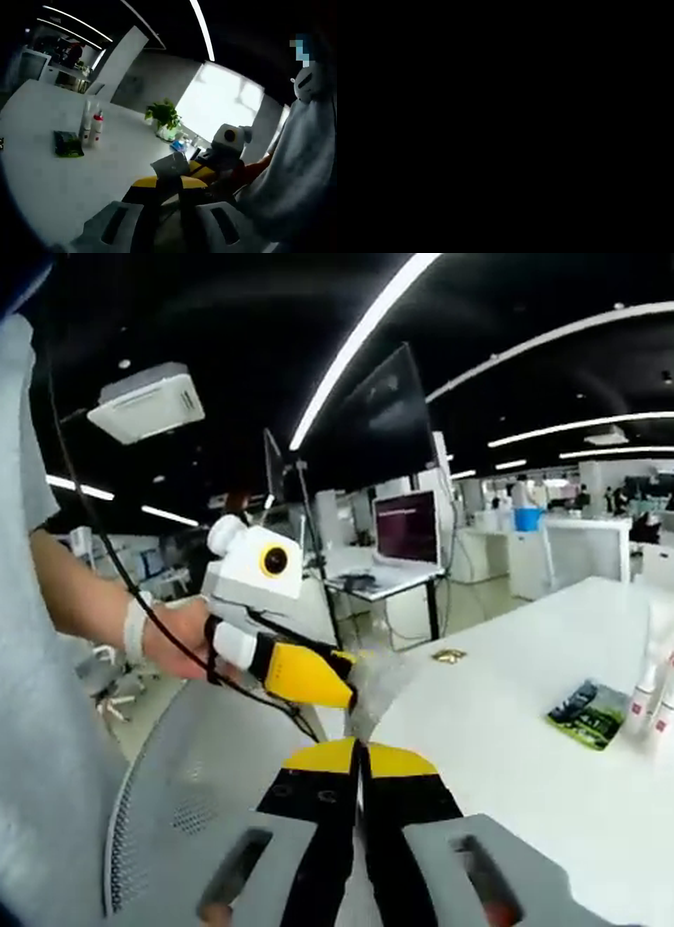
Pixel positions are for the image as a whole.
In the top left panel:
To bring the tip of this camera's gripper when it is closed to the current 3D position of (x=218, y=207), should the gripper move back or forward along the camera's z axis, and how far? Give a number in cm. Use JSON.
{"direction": "back", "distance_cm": 7.4}

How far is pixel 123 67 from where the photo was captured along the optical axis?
2.52m

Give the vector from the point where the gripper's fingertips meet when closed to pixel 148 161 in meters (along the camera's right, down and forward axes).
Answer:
(-0.111, 0.128, 0.419)

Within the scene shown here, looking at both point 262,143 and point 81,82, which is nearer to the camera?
point 262,143

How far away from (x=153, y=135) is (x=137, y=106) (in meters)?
2.32

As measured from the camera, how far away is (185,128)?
255.4cm

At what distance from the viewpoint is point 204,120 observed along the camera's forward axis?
2.43 metres

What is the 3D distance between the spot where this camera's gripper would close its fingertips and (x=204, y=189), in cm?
5.7

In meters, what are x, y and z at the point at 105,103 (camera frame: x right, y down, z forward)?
(-0.712, -0.250, 1.061)

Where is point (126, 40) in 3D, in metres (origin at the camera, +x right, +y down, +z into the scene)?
(-1.122, -2.156, 2.042)

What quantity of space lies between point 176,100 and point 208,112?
2.681ft

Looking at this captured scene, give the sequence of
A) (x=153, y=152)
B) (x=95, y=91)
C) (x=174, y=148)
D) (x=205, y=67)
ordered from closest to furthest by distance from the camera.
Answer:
(x=153, y=152)
(x=174, y=148)
(x=95, y=91)
(x=205, y=67)

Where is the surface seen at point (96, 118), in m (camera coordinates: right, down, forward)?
(-0.281, -0.030, 0.355)

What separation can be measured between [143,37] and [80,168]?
3391 mm

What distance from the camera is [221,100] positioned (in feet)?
7.58

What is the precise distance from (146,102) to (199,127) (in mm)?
1579

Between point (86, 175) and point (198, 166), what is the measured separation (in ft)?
1.03

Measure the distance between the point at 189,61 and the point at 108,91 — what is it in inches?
91.69

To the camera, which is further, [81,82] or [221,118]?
[81,82]

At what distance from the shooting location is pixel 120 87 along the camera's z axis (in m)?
3.43

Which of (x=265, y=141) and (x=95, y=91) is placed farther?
(x=265, y=141)

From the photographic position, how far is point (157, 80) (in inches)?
116.00

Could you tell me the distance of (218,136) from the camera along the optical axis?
22.4cm

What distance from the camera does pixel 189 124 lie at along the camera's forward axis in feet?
8.34

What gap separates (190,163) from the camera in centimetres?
17.3

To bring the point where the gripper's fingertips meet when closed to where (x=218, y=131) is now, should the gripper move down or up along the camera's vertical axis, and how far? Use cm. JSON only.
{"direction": "up", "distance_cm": 3.9}

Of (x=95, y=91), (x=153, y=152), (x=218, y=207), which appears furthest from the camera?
(x=95, y=91)
